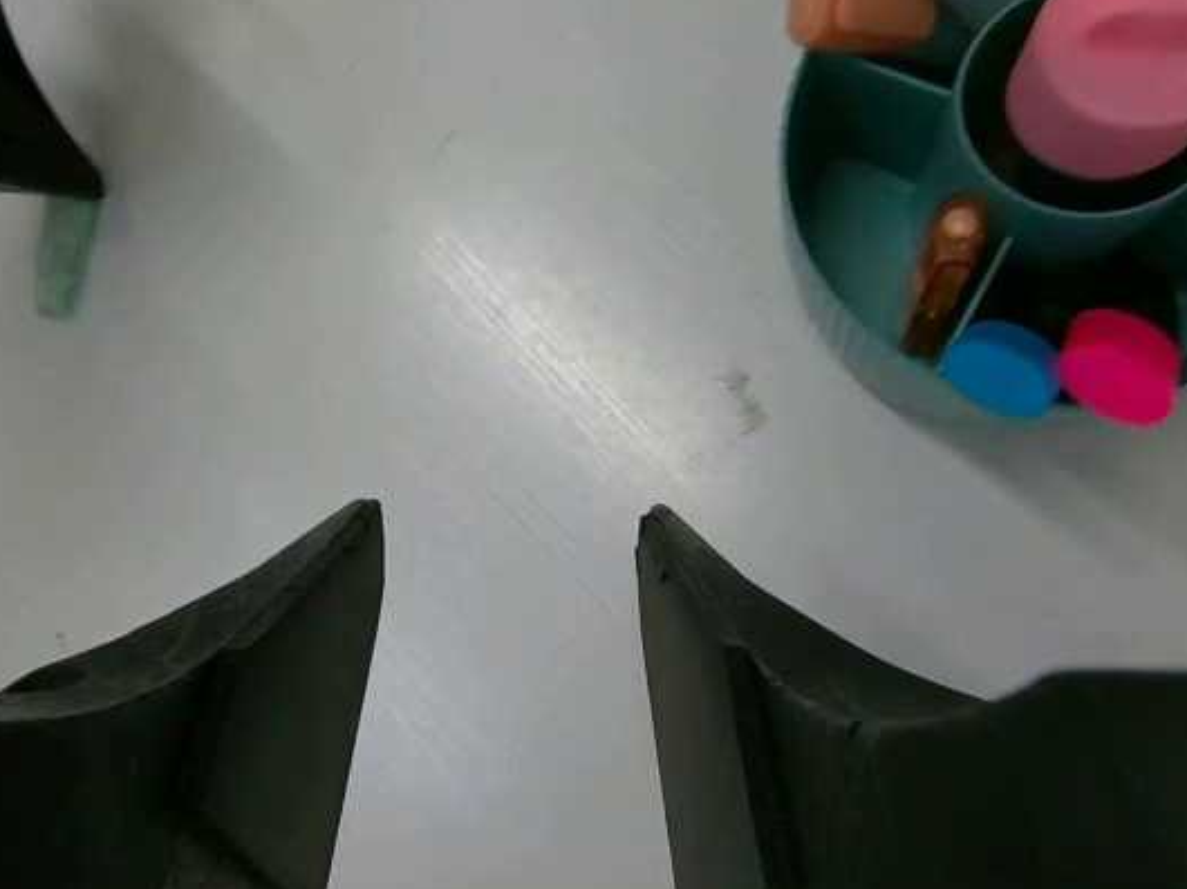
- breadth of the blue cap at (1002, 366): 0.026 metres
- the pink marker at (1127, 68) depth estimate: 0.177 metres
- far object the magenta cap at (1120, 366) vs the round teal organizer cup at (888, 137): the round teal organizer cup
